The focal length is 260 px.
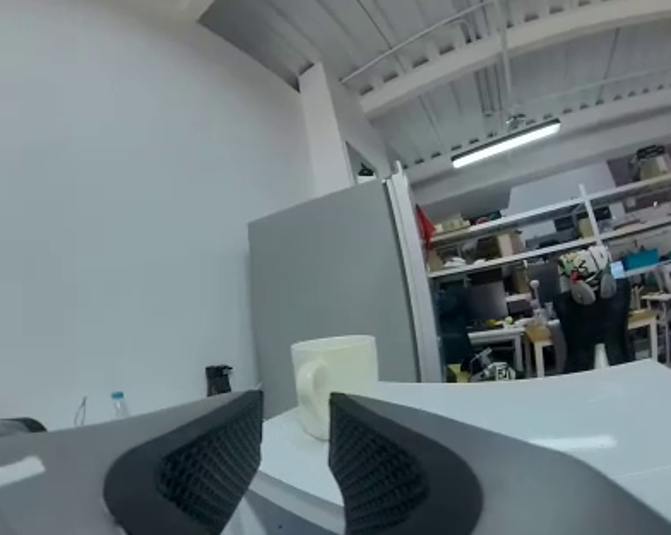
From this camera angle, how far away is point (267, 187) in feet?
3.898

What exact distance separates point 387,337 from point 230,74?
1511mm

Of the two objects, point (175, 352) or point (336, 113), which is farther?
point (336, 113)

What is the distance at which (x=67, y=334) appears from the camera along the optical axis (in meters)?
0.416

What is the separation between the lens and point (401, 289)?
645 mm

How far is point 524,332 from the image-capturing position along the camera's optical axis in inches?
84.09

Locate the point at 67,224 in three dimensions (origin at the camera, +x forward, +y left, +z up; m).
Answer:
(0.461, 0.690, 0.122)

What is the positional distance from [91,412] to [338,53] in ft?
7.965

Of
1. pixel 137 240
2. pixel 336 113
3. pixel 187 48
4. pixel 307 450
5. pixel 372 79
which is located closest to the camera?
pixel 307 450

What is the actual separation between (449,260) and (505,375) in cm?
236.5

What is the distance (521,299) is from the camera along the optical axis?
2.455 metres

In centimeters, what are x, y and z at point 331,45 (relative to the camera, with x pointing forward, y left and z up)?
(158.4, -2.4, 162.6)

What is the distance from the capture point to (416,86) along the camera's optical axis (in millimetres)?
1861

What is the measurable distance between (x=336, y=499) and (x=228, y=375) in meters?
0.704

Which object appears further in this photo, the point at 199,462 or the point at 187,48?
the point at 187,48

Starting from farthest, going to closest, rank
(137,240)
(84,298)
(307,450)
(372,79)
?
1. (372,79)
2. (137,240)
3. (84,298)
4. (307,450)

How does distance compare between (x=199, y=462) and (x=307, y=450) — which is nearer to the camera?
(x=199, y=462)

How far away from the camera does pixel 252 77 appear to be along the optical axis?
132.5cm

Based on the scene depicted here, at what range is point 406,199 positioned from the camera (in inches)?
25.64

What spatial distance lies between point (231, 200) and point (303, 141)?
0.863 metres

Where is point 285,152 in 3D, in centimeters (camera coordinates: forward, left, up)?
(137.9, 27.1, 65.1)

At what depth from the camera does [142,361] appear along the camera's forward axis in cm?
56.3

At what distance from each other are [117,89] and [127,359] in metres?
0.929
